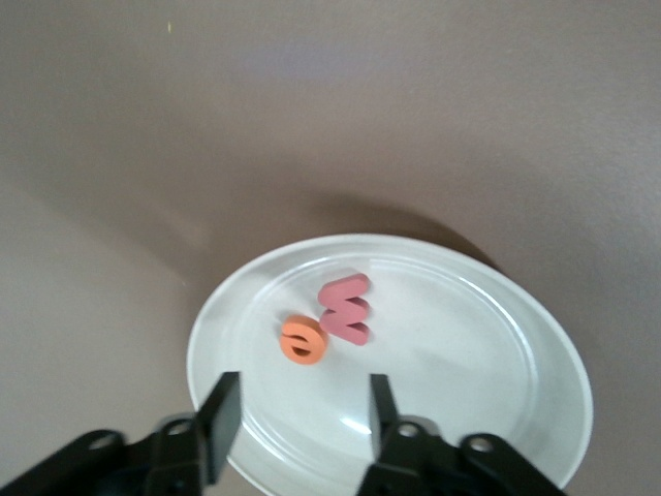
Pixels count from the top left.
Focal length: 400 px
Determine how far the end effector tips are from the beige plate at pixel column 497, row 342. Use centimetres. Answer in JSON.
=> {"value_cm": 9.3}
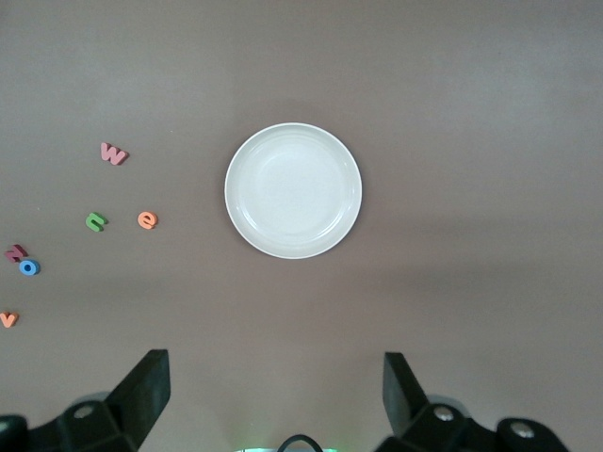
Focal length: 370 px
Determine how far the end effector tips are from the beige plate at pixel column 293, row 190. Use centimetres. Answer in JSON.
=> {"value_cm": 40.0}
